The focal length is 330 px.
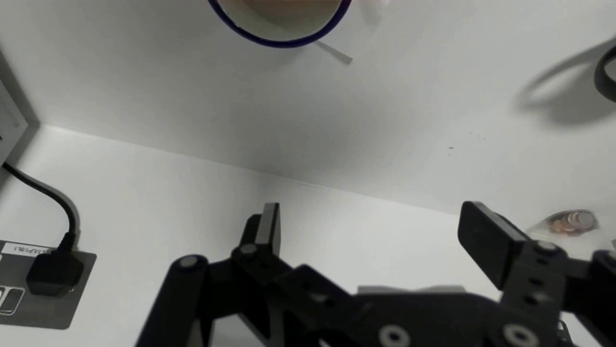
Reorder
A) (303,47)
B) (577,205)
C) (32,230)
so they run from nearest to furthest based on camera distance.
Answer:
1. (303,47)
2. (32,230)
3. (577,205)

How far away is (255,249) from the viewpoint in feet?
0.37

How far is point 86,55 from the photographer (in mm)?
351

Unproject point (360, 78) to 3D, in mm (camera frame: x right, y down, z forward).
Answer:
(62, -101, 354)

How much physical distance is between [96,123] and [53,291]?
21.6cm

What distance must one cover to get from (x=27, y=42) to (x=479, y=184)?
61.3 centimetres

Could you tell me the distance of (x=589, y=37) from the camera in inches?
11.72

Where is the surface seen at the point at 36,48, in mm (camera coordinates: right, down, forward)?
(-281, -131, 348)

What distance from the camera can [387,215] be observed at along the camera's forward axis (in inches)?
22.60

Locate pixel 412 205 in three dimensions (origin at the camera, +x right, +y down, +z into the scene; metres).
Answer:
(0.199, 0.059, 0.599)

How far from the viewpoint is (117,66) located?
36.2 centimetres

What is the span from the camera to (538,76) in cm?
33.8

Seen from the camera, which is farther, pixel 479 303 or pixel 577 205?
pixel 577 205

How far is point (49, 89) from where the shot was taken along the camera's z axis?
0.40 meters

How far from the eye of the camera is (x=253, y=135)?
1.479 ft

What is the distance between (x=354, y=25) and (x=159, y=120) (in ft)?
0.92

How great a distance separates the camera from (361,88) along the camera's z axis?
36.7 cm

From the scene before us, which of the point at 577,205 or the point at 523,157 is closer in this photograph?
the point at 523,157

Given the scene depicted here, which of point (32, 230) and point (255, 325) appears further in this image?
point (32, 230)

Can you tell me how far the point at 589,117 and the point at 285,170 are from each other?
0.39m

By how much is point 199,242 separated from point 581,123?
501 mm

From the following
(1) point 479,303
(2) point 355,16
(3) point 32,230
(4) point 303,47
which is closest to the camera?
(1) point 479,303

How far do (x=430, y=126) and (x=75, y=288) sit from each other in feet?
1.53
